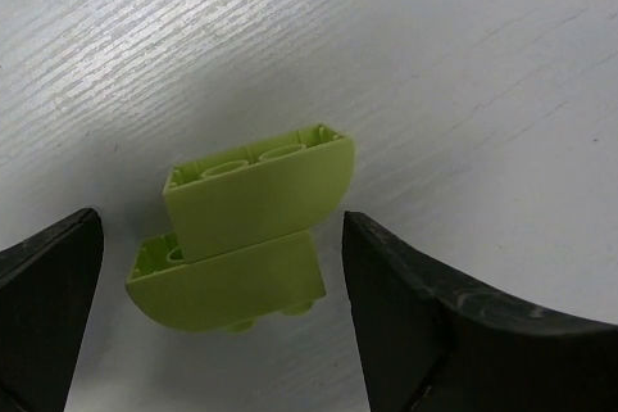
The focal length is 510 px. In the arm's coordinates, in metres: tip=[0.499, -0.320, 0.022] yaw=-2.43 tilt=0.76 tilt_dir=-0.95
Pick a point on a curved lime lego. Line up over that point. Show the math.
Curved lime lego: at (237, 261)
Where the gripper would land: (219, 223)
Error right in the picture ≈ 0.003 m
Error up in the picture ≈ -0.003 m
Picture right, in the arm's axes = (cos(yaw), sin(yaw)) = (cos(-2.43), sin(-2.43)) = (-0.757, -0.653)
Picture up, in the arm's axes = (-sin(yaw), cos(yaw)) = (0.653, -0.757)
Move = error right × picture right + error up × picture up = 0.003 × (-0.757, -0.653) + (-0.003) × (0.653, -0.757) = (-0.004, 0.000) m
Goal = tip + move = (0.499, -0.320) + (-0.004, 0.000) = (0.495, -0.320) m
Distance to move = √((-0.004)² + 0.000²) = 0.004 m
Lined up already (within 0.02 m)? 0.004 < 0.02, so yes
